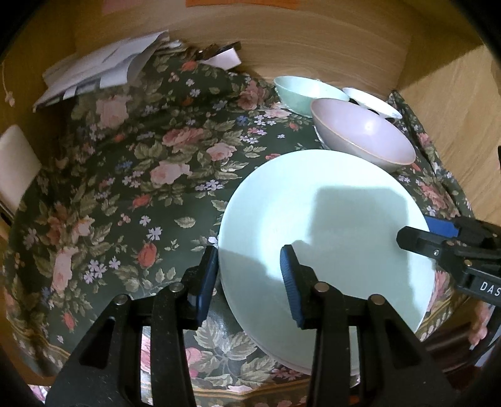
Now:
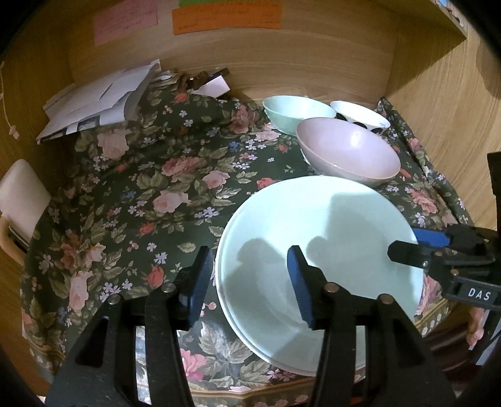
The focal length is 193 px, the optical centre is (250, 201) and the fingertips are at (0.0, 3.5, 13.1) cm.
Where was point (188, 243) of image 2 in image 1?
[187, 218]
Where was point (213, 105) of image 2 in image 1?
[223, 76]
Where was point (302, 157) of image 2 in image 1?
[315, 136]
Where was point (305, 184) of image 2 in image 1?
[318, 157]
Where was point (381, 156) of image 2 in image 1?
[396, 142]
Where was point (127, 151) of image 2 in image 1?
[126, 120]
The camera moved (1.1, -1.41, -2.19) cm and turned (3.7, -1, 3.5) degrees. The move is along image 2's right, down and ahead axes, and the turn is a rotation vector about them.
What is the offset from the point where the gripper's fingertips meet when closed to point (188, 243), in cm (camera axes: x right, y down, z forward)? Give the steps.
In image 1: (187, 218)
Lens distortion: small
With the camera's turn undone = (187, 218) rotated by (-3.7, 1, -3.5) degrees = (192, 234)
Parallax in y = 234 − 243 = -9 px, too small to triangulate
Estimated depth ≈ 18.8 cm
Right of the camera ≈ -6.4 cm
Down from the camera ≈ 4.3 cm
Offset = (right, down, depth) − fingertips = (-6.4, 4.3, 18.8) − (0.0, 3.5, 13.1) = (-6.4, 0.8, 5.7) cm
Between the fingers? no
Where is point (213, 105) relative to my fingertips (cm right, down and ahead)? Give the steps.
In image 1: (223, 76)
Lens distortion: too large to triangulate
Estimated depth ≈ 28.3 cm
Right of the camera ≈ -6.1 cm
Down from the camera ≈ -15.9 cm
Offset = (right, down, depth) − fingertips = (-6.1, -15.9, 28.3) − (0.0, 3.5, 13.1) = (-6.1, -19.4, 15.2) cm
Between the fingers? no
